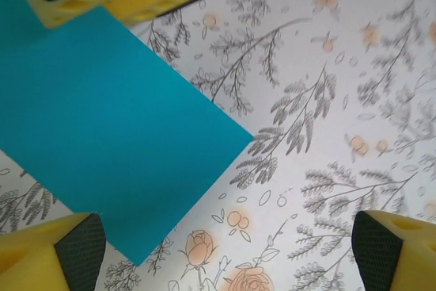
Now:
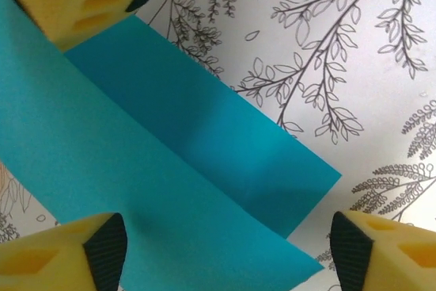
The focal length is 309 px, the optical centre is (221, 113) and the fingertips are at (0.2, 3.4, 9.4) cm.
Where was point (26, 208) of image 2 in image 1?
out of view
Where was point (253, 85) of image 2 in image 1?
[197, 82]
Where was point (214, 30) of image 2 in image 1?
[177, 50]
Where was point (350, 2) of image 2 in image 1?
[247, 49]
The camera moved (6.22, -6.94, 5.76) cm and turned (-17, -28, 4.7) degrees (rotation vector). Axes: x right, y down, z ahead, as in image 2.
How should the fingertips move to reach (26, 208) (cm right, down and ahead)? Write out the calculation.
Match in image 1: out of view, so can't triangulate
Depth ≈ 15.0 cm
Right of the camera ≈ -9.6 cm
Down from the camera ≈ 4.7 cm
Offset = (right, down, depth) - fingertips = (-9.6, 4.7, 15.0) - (0.2, 3.4, 9.4) = (-9.8, 1.3, 5.6) cm
Would closing now pinch that exact spot? no
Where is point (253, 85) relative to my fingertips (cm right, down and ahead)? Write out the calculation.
Match in image 1: (197, 82)
Lens distortion: small
Without the rotation = (197, 82) rotated by (17, 28, -4.7) degrees = (354, -30)
Shift in y = -30 - 85 = -115 px
Pixels from centre = -30 - 113 = -143 px
Depth = (focal length · move down - pixels from centre · move ahead) / shift = (309 · (-6.94) - (-143) · 5.76) / (-115) = (-2144.46 - (-823.68)) / (-115) = -1320.78 / (-115) = 11.5 cm
Right of the camera = (x - centre x) · depth / focal length = (253 - 221) · 11.5 / 309 = 1.2 cm
Down from the camera = (y - centre y) · depth / focal length = (85 - 113) · 11.5 / 309 = -1.0 cm
Offset = (right, down, depth) - fingertips = (1.2, -1.0, 11.5) - (0.2, 3.4, 9.4) = (1.0, -4.4, 2.1) cm
Would closing now pinch that exact spot? no
